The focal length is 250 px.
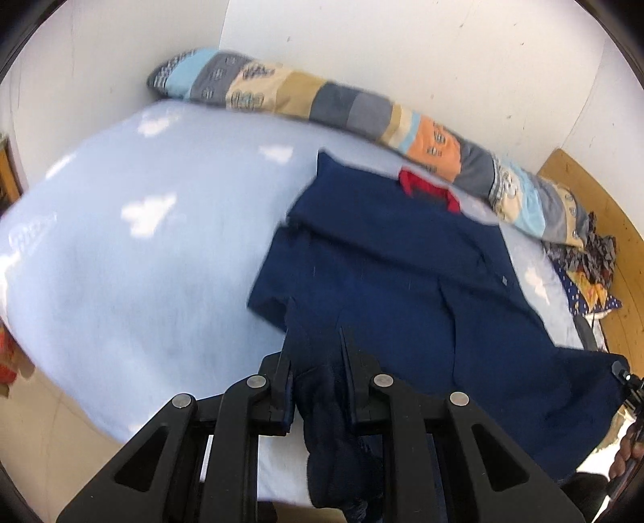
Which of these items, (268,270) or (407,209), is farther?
(407,209)

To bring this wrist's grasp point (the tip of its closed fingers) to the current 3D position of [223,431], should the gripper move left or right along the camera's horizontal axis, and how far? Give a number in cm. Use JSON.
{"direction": "left", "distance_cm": 2.6}

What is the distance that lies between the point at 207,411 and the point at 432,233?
1.431 feet

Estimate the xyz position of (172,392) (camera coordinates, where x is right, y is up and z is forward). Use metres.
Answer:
(-0.143, -0.116, 0.188)

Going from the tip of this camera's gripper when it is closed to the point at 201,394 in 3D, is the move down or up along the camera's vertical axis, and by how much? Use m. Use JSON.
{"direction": "down", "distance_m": 0.082}

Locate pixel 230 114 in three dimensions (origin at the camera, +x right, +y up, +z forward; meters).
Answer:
(-0.266, 0.465, 0.596)

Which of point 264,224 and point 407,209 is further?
point 407,209

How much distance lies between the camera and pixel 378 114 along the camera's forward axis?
1.956ft

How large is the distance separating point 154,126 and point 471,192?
957 mm

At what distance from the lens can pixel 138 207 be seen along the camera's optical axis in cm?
29.7

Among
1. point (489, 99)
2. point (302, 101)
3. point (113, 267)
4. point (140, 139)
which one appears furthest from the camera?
point (489, 99)

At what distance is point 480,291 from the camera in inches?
14.62

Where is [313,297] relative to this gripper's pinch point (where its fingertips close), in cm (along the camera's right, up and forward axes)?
(-0.8, 0.5, 14.9)

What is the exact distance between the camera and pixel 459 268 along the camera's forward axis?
388 mm

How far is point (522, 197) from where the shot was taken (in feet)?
2.038

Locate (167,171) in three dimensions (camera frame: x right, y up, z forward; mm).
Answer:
(-281, 183, 367)

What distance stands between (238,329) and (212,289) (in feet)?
0.183

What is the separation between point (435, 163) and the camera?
0.637m

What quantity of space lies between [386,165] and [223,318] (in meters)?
0.550

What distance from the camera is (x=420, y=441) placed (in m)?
0.048

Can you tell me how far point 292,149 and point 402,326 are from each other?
0.445 metres

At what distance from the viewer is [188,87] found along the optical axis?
54.7 cm

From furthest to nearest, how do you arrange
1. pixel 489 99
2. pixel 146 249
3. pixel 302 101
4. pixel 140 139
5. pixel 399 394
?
pixel 489 99
pixel 302 101
pixel 140 139
pixel 146 249
pixel 399 394

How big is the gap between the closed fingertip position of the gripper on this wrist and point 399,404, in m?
0.072

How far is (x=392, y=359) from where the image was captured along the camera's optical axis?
0.853 feet

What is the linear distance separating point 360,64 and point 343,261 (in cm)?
105.4

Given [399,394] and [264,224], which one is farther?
[264,224]
